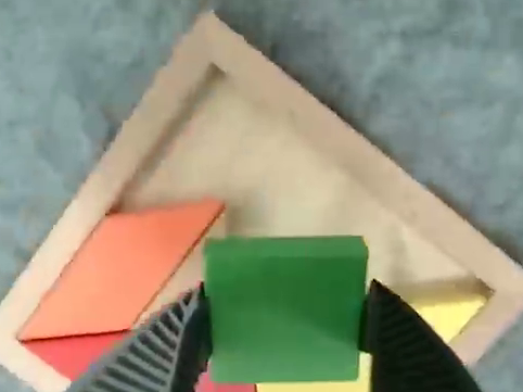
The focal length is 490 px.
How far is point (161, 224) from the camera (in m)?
0.13
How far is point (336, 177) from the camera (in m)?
0.12
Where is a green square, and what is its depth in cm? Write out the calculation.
Pixel: (284, 295)
Edges: (210, 310), (360, 309)
Size in the image = sqrt((360 - 210)**2 + (310 - 309)**2) = 150 px
Actual size ~ 3.4 cm
Distance = focal length * actual size / size in the image = 490 * 3.4 / 150 = 11.1 cm
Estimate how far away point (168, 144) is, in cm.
12.8
